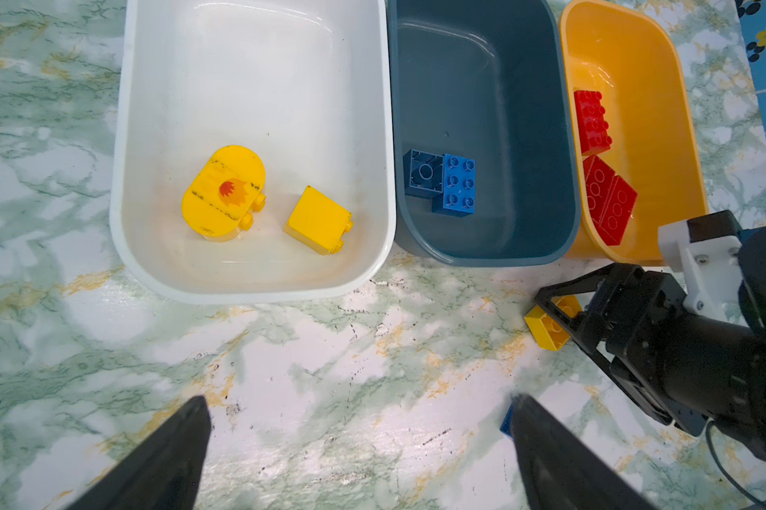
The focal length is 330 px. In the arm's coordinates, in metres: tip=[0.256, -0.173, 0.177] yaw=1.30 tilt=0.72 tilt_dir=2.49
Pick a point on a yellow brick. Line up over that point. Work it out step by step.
Yellow brick: at (320, 220)
Going straight down, the gripper lands at: (286, 340)
Error right in the picture ≈ 0.017 m
Error up in the picture ≈ 0.081 m
Picture right, in the arm's axes = (cos(yaw), sin(yaw)) = (cos(1.30), sin(1.30)) = (0.267, 0.964)
Picture up, in the arm's axes = (-sin(yaw), cos(yaw)) = (-0.964, 0.267)
Move = error right × picture right + error up × picture up = 0.017 × (0.267, 0.964) + 0.081 × (-0.964, 0.267) = (-0.074, 0.038) m
Goal = tip + move = (0.256, -0.173) + (-0.074, 0.038) = (0.182, -0.135) m
Length of the move = √((-0.074)² + 0.038²) = 0.083 m
Already lined up (within 0.02 m)? 0.083 ≥ 0.02, so no
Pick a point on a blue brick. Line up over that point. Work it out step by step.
Blue brick: at (457, 200)
Going straight down, the gripper lands at: (286, 340)
Error right in the picture ≈ 0.137 m
Error up in the picture ≈ 0.107 m
Picture right, in the arm's axes = (cos(yaw), sin(yaw)) = (cos(1.30), sin(1.30)) = (0.267, 0.964)
Picture up, in the arm's axes = (-sin(yaw), cos(yaw)) = (-0.964, 0.267)
Move = error right × picture right + error up × picture up = 0.137 × (0.267, 0.964) + 0.107 × (-0.964, 0.267) = (-0.067, 0.161) m
Goal = tip + move = (0.256, -0.173) + (-0.067, 0.161) = (0.189, -0.012) m
Length of the move = √((-0.067)² + 0.161²) = 0.174 m
Already lined up (within 0.02 m)? 0.174 ≥ 0.02, so no
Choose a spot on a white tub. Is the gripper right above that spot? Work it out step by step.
White tub: at (256, 35)
Going straight down, the gripper lands at: (286, 340)
Error right in the picture ≈ -0.036 m
Error up in the picture ≈ 0.233 m
Picture right, in the arm's axes = (cos(yaw), sin(yaw)) = (cos(1.30), sin(1.30)) = (0.267, 0.964)
Picture up, in the arm's axes = (-sin(yaw), cos(yaw)) = (-0.964, 0.267)
Move = error right × picture right + error up × picture up = -0.036 × (0.267, 0.964) + 0.233 × (-0.964, 0.267) = (-0.234, 0.028) m
Goal = tip + move = (0.256, -0.173) + (-0.234, 0.028) = (0.022, -0.145) m
Length of the move = √((-0.234)² + 0.028²) = 0.236 m
Lined up (within 0.02 m)? 0.236 ≥ 0.02, so no
